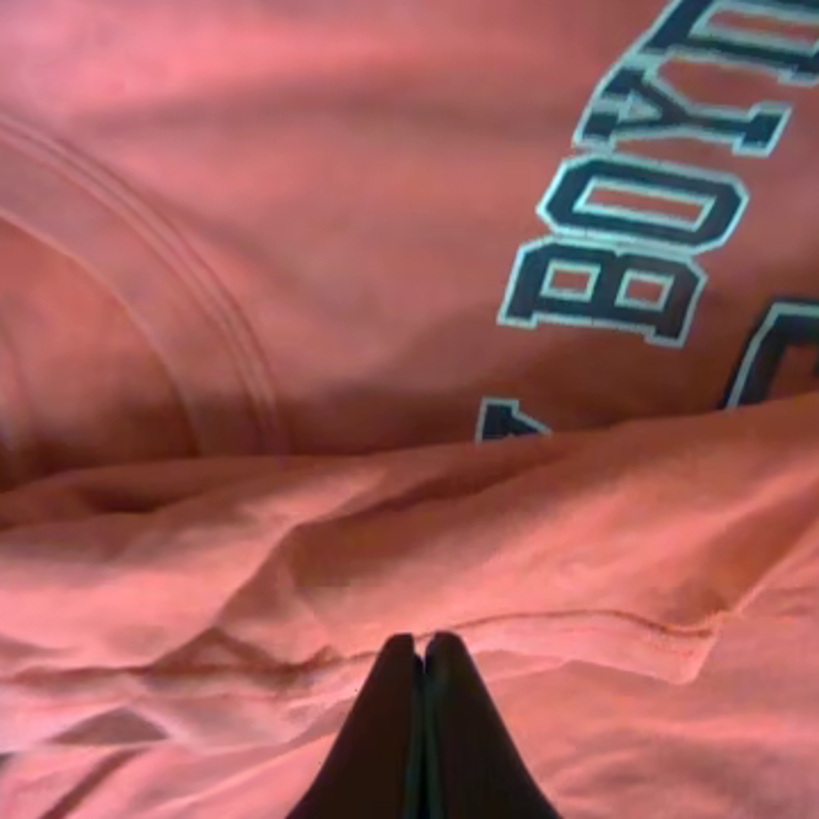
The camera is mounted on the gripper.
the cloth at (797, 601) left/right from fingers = 10 cm right
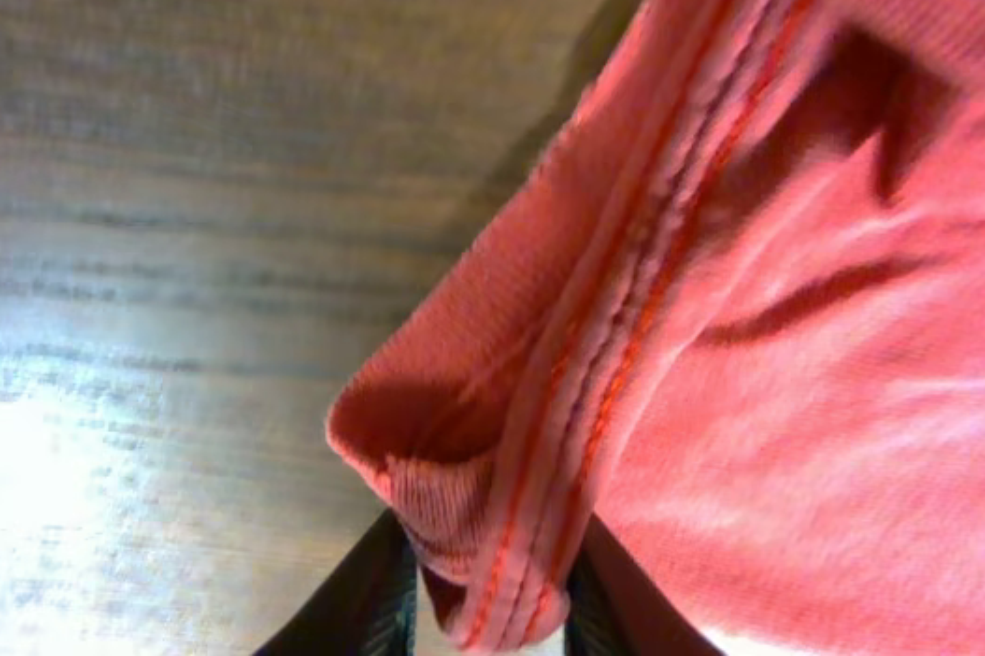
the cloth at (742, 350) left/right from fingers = 4 cm right
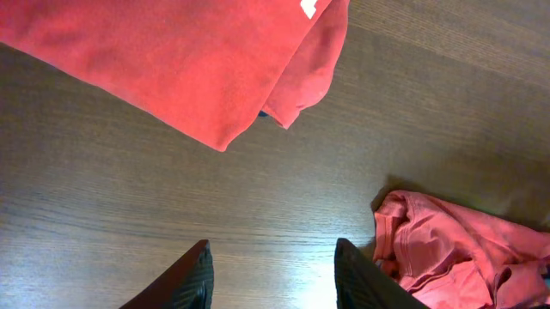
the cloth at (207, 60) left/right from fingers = 4 cm left
